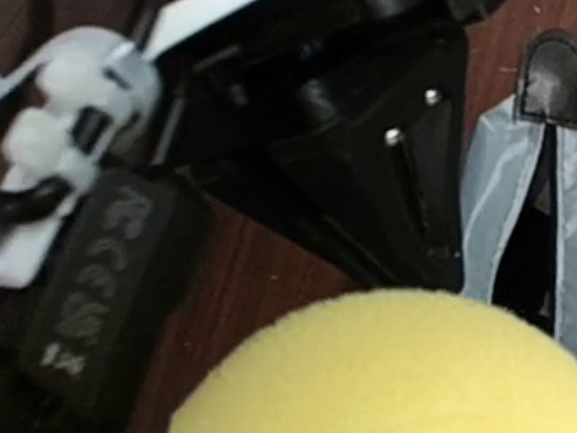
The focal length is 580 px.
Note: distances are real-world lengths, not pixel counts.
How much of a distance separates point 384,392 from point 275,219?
9.8 centimetres

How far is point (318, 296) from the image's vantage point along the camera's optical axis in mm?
291

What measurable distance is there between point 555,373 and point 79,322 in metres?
0.066

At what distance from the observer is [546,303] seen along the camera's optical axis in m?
0.181

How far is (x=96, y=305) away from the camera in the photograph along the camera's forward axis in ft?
0.279

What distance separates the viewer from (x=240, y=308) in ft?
0.970

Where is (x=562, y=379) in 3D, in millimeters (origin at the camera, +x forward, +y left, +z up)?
(59, -30, -19)

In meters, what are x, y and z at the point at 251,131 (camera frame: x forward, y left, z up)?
(0.129, 0.008, 0.019)

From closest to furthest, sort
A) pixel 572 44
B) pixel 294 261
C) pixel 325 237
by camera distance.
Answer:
pixel 325 237, pixel 572 44, pixel 294 261

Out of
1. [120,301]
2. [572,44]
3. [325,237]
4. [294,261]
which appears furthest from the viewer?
[294,261]

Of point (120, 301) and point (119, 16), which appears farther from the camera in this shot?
point (119, 16)

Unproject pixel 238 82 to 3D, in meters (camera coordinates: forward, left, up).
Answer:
(0.128, 0.011, 0.029)

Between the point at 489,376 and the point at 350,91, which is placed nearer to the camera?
the point at 489,376

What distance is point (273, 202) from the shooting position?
0.147m

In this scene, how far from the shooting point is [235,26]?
0.113 meters

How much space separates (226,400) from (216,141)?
3.07 inches

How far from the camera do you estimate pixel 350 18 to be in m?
0.101

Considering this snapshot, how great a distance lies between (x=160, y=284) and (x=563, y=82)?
16.3 cm

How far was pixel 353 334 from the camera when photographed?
6.4 cm

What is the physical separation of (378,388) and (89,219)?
0.052 m

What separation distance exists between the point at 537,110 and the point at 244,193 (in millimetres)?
111

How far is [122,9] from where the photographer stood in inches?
15.93

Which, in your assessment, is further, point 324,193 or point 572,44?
point 572,44
